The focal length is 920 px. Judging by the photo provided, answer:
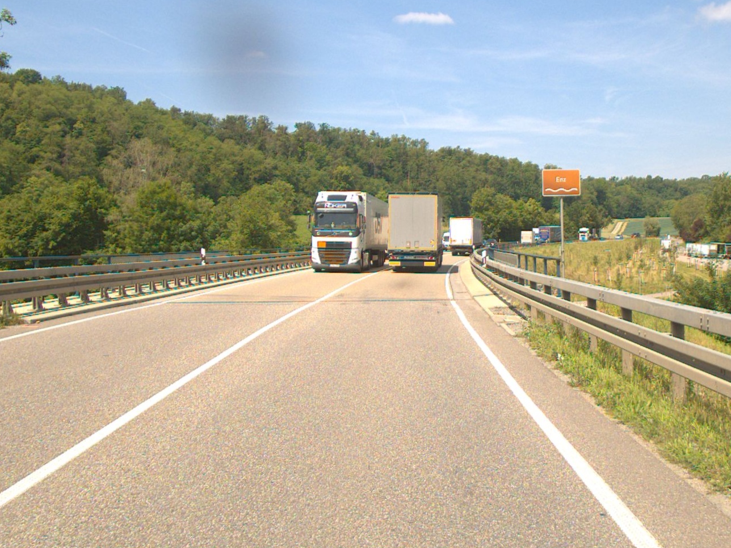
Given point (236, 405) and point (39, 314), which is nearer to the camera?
point (236, 405)

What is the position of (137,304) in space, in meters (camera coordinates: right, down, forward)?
(-5.49, 0.69, 22.44)

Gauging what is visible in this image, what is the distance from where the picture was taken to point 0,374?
1067cm

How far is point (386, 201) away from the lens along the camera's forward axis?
45581mm

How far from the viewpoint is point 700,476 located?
6210 mm

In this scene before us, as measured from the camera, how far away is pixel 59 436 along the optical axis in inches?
288

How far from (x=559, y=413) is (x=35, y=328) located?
10801 mm

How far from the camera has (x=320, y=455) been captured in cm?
664

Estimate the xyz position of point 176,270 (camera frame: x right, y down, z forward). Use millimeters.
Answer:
(-5779, -101, 28458)

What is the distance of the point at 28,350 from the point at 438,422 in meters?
7.37

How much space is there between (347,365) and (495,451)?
15.8 feet

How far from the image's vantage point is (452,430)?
7.53m

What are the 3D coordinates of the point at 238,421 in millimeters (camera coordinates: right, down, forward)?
(-1082, 1206, 7959)

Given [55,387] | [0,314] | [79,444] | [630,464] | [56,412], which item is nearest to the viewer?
[630,464]

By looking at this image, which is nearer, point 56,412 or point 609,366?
point 56,412

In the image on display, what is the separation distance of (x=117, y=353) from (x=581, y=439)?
23.9 feet

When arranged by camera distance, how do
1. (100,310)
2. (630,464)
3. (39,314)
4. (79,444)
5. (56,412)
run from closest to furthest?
(630,464) < (79,444) < (56,412) < (39,314) < (100,310)

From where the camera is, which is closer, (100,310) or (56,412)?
(56,412)

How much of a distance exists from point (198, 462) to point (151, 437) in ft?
2.96

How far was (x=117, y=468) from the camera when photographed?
6.34 m

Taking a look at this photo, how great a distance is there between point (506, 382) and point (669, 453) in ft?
11.3

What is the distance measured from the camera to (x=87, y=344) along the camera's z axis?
1364 cm

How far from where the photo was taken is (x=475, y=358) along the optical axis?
12291mm
